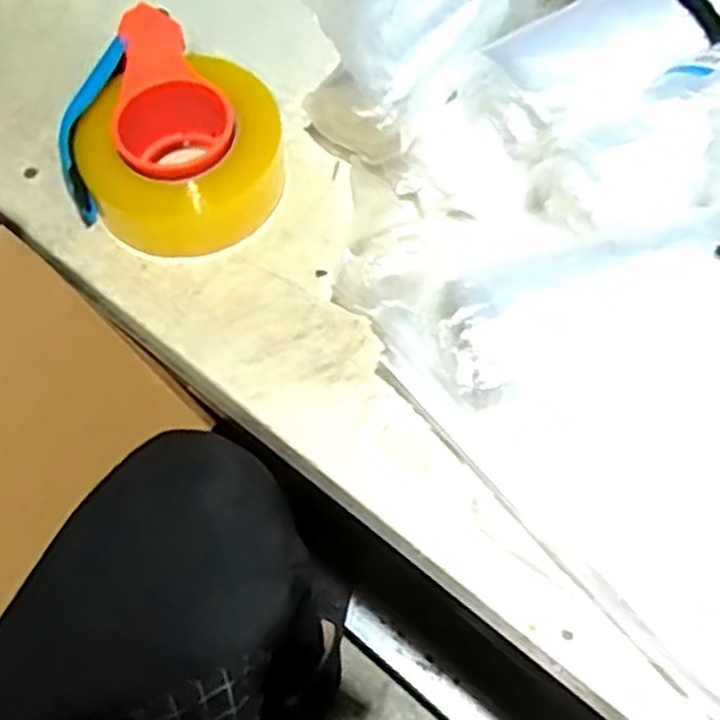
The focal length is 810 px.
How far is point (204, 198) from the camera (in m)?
0.50
